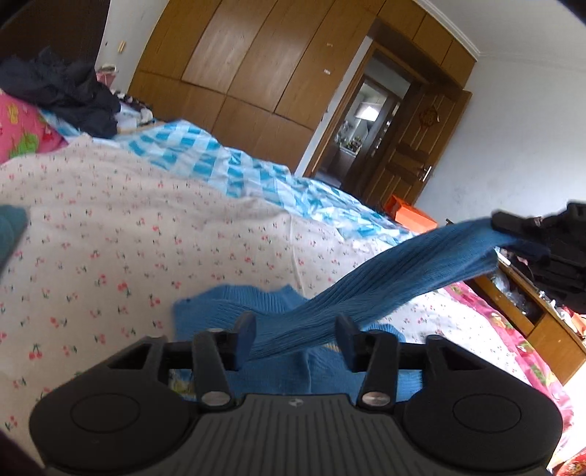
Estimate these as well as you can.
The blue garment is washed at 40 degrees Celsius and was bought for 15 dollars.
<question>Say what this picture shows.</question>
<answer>The picture shows a blue garment being handled by black grippers over a floral bed in a room with wooden wardrobe panels.</answer>
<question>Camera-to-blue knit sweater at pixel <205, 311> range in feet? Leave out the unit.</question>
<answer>0.9</answer>
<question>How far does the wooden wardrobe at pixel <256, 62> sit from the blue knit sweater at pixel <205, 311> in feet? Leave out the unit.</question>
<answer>7.3</answer>
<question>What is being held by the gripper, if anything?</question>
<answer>A blue garment</answer>
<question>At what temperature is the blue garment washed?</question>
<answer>The blue garment is washed at 40 degrees Celsius.</answer>
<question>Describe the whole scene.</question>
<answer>A blue garment lies on a bed covered with a pale floral sheet, with part of it lifted up toward a black gripper on the right. Other fabric and a dark piece of clothing lie further back on the bed. Behind it are tall wooden wardrobe panels and an open wooden door.</answer>
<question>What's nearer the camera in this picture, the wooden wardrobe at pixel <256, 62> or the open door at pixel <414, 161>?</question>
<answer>wooden wardrobe</answer>
